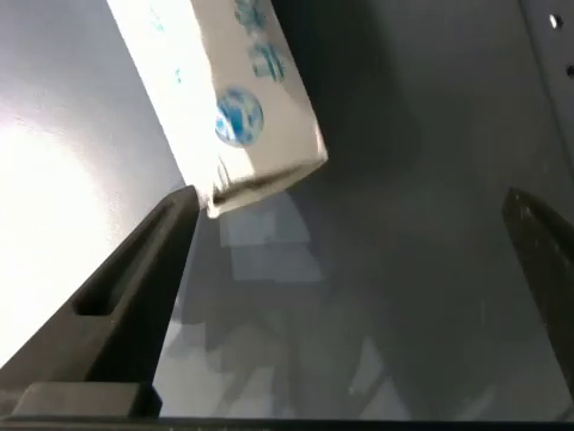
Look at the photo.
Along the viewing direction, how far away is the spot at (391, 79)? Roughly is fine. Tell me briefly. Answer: The depth at the spot at (391, 79) is 18 cm.
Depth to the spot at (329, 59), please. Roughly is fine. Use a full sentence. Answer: Judging by eye, the spot at (329, 59) is 17 cm from the camera.
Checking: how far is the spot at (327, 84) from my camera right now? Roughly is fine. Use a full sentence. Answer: The spot at (327, 84) has a depth from the camera of 17 cm.
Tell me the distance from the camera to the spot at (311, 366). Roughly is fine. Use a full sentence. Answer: From where the picture was taken, the spot at (311, 366) is about 17 cm away.
